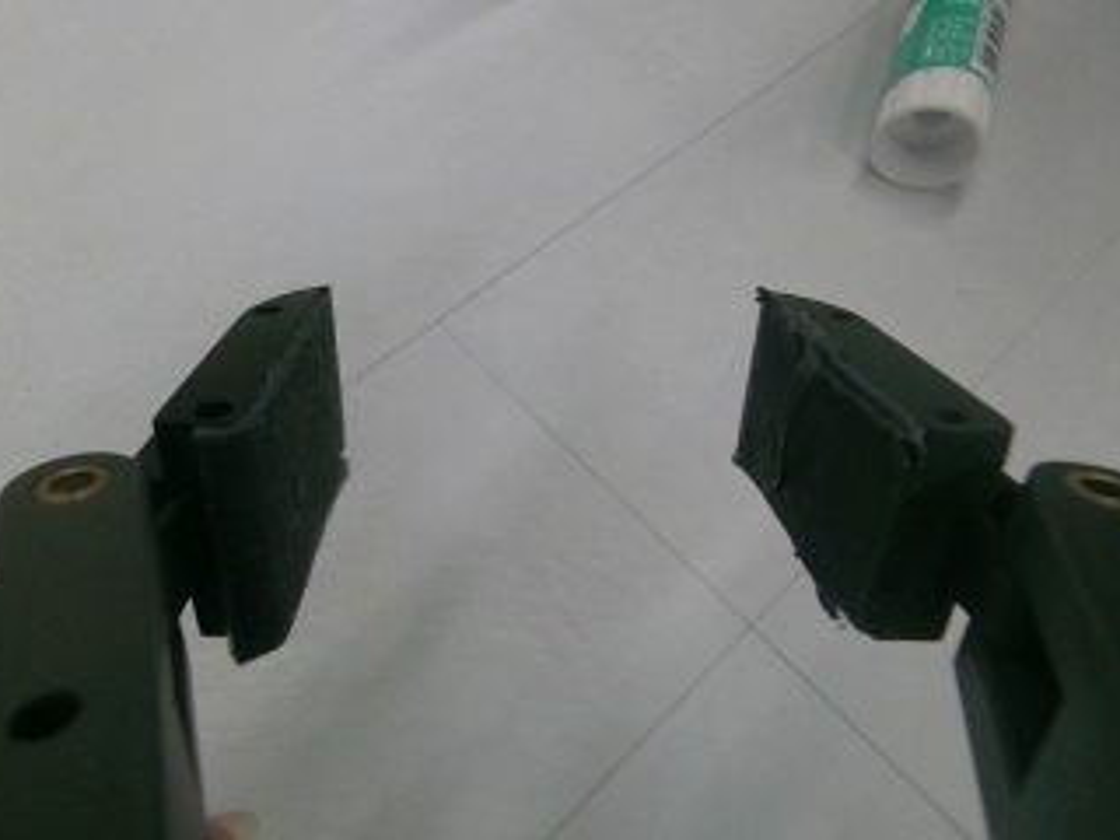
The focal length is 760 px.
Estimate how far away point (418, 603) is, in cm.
14.6
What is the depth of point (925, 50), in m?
0.186
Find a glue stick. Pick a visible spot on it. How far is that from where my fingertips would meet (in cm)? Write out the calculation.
Where the fingertips would meet: at (527, 387), depth: about 10.8 cm
Glue stick: at (946, 82), depth: about 17.8 cm
Forward = object depth - fingertip depth = 17.8 - 10.8 = 7.0 cm
Right of the fingertips: about 10.2 cm
Down from the fingertips: about -7.5 cm
Distance = sqrt(forward^2 + right^2 + down^2) = sqrt(7.0^2 + 10.2^2 + (-7.5)^2) = 14.5 cm
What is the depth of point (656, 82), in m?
0.213
